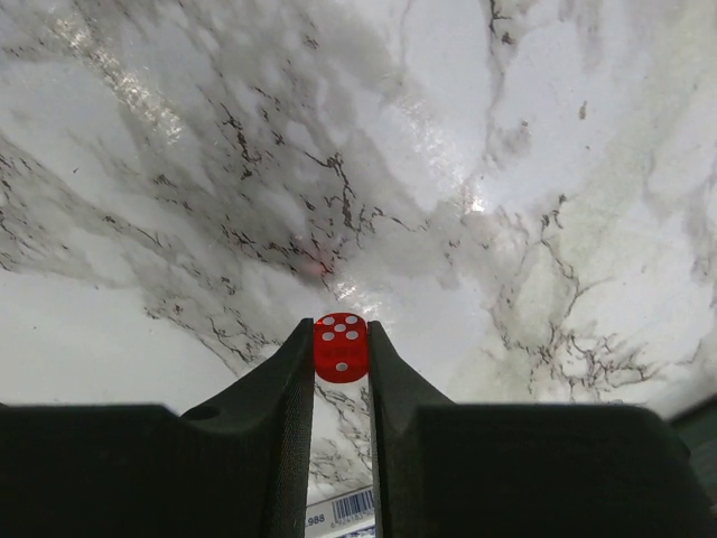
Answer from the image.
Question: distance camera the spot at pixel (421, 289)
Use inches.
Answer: around 7.2in

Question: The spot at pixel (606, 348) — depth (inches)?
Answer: around 9.0in

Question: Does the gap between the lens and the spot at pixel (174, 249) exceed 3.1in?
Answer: yes

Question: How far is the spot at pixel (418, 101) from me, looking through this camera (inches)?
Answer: around 5.6in

